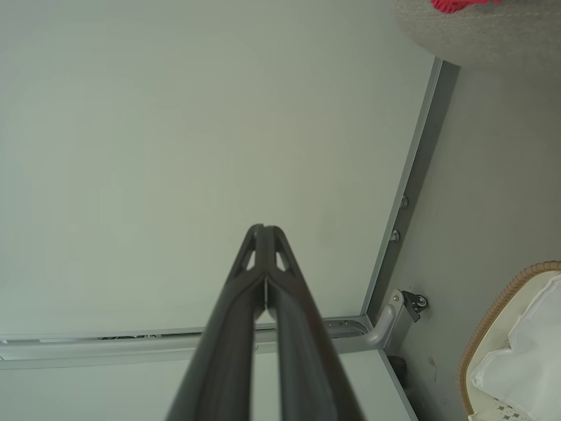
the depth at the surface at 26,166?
55.3cm
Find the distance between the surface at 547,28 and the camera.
16.7cm
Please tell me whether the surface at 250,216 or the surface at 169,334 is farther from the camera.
the surface at 169,334
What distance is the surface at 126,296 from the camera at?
76.7cm
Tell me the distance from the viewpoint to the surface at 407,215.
83.6cm
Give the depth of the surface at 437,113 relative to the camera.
69.6cm
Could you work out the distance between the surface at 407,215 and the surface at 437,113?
28.1cm
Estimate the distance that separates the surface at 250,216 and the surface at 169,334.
48.8cm
